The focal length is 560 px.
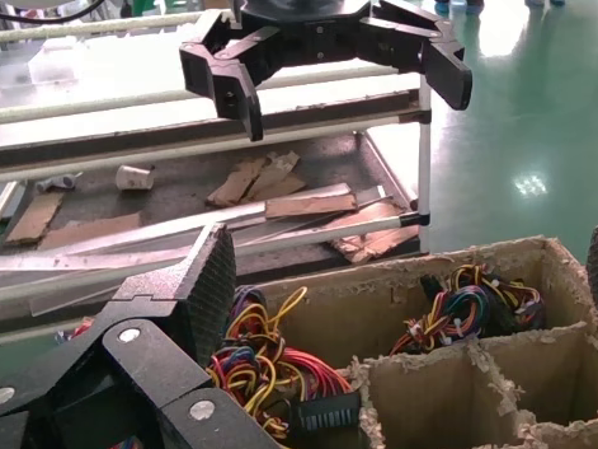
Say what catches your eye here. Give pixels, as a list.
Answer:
- metal trolley (198,155)

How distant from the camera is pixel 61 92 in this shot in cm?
127.7

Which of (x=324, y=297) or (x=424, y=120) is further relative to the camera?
(x=424, y=120)

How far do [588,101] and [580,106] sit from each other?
79 millimetres

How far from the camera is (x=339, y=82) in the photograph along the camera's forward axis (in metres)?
1.183

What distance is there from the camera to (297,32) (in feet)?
1.061

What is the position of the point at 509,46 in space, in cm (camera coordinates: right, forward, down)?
(147.6, 369.2, -125.0)

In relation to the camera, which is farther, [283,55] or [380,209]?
[380,209]

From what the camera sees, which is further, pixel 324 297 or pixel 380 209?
pixel 380 209

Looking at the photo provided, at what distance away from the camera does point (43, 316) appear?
1.293 m

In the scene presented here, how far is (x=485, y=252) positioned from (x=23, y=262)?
1.205 metres

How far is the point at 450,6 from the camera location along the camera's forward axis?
184.35 inches

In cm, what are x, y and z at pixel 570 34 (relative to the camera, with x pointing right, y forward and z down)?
(199.1, 379.9, -139.3)

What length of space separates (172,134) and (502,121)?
84.66 inches

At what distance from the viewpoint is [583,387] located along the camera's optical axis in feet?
1.366

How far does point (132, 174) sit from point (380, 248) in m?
0.735

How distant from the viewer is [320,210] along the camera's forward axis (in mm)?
1464

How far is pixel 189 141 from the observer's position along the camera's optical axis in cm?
109.8
